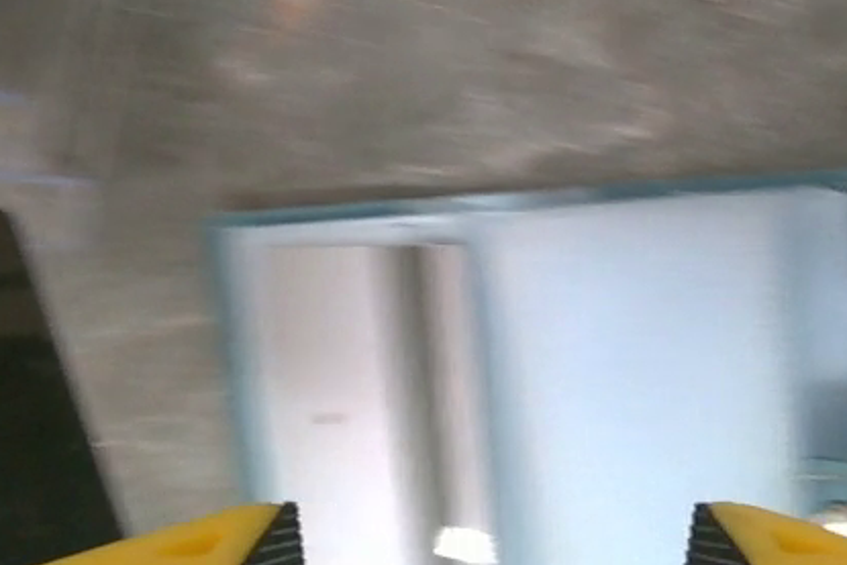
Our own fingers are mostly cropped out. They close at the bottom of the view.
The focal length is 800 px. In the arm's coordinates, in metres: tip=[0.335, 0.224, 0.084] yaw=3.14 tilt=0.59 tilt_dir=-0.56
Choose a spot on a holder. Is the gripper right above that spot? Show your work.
Holder: at (648, 408)
Spot straight below the gripper: (653, 390)
Offset right in the picture ≈ -0.001 m
Offset up in the picture ≈ -0.004 m
Picture right, in the arm's axes = (cos(yaw), sin(yaw)) = (cos(3.14), sin(3.14)) = (-1.000, 0.002)
Picture up, in the arm's axes = (-sin(yaw), cos(yaw)) = (-0.002, -1.000)
Move = offset right · picture right + offset up · picture up = -0.001 · (-1.000, 0.002) + (-0.004) · (-0.002, -1.000) = (0.001, 0.004) m
Goal = tip + move = (0.335, 0.224) + (0.001, 0.004) = (0.336, 0.228) m
Length of the move = √(0.001² + 0.004²) = 0.004 m
Lined up (within 0.02 m)? 0.004 < 0.02, so yes
